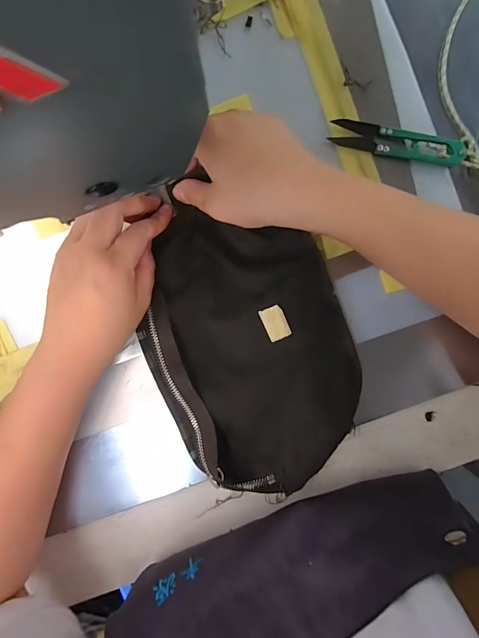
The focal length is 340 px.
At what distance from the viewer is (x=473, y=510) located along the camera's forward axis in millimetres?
353

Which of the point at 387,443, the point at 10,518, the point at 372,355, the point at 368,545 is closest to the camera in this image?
the point at 368,545

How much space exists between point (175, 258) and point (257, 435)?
0.16m

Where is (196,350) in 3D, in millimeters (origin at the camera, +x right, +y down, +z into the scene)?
(-36, 26, 282)

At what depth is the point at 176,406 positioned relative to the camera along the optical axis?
284 mm

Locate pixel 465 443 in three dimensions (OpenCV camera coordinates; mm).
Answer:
(197, 108, 294)

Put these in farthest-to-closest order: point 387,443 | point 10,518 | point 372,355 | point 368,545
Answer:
point 372,355, point 387,443, point 10,518, point 368,545

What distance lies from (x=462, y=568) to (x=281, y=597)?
0.11 m

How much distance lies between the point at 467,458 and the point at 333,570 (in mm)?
157

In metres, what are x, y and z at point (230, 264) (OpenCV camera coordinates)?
(-0.007, -0.044, 0.274)

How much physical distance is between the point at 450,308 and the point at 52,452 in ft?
1.04

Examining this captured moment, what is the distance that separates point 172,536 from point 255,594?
0.386 feet

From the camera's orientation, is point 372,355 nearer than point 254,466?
No

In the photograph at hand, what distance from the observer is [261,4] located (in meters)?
0.27

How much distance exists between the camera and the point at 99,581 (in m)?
0.30

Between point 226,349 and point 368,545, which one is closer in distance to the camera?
point 368,545

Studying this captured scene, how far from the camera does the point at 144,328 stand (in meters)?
0.28

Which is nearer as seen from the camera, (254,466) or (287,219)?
(287,219)

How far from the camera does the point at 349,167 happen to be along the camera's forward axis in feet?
0.90

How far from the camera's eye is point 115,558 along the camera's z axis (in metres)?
0.30

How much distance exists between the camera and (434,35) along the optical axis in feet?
0.89

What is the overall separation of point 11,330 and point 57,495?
146 mm

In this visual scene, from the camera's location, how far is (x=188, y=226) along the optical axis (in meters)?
0.27
